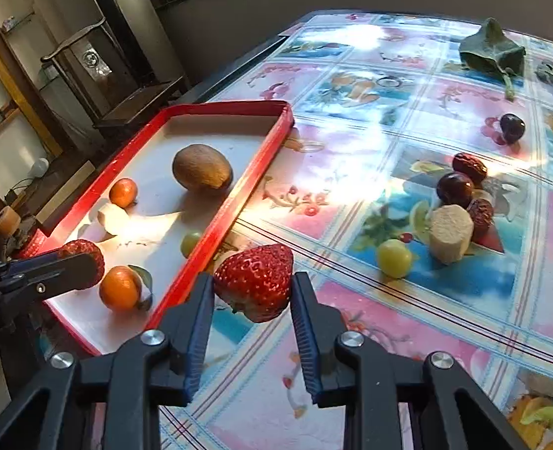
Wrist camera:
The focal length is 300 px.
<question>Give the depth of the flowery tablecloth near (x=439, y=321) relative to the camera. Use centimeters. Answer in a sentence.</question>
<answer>From where the picture was taken, the flowery tablecloth near (x=439, y=321) is about 15.5 cm away.</answer>
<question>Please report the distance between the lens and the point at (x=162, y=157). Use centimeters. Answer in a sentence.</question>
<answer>Along the camera's viewing axis, the point at (x=162, y=157) is 34.3 cm out.</answer>
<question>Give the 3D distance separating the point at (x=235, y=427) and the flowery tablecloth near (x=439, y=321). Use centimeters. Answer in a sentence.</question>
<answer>The point at (x=235, y=427) and the flowery tablecloth near (x=439, y=321) sit about 13.2 cm from each other.</answer>
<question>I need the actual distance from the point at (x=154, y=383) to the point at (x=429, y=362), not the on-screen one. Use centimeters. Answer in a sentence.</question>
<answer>The real-world distance between the point at (x=154, y=383) and the point at (x=429, y=362) is approximately 7.6 cm.</answer>
